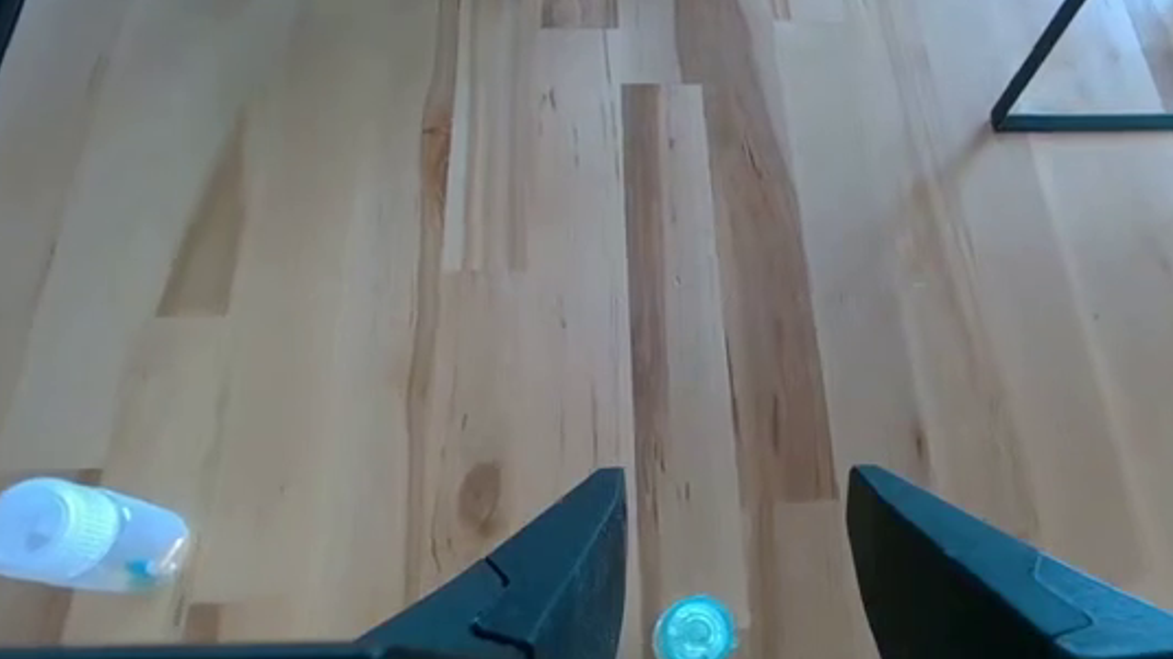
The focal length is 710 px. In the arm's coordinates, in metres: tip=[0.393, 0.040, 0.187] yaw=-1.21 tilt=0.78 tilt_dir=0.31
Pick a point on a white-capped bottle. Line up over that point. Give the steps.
White-capped bottle: pixel (71, 535)
Going straight down, the gripper lands at: (692, 596)
Gap right in the picture ≈ -0.202 m
Gap up in the picture ≈ 0.016 m
Picture right, in the arm's axes = (cos(yaw), sin(yaw)) = (cos(-1.21), sin(-1.21)) = (0.353, -0.936)
Picture up, in the arm's axes = (-sin(yaw), cos(yaw)) = (0.936, 0.353)
Move = gap right × picture right + gap up × picture up = -0.202 × (0.353, -0.936) + 0.016 × (0.936, 0.353) = (-0.056, 0.195) m
Target = tip + move = (0.393, 0.040) + (-0.056, 0.195) = (0.337, 0.235) m
Length of the move = √((-0.056)² + 0.195²) = 0.203 m
Lined up before the move (within 0.02 m)? 0.203 ≥ 0.02, so no
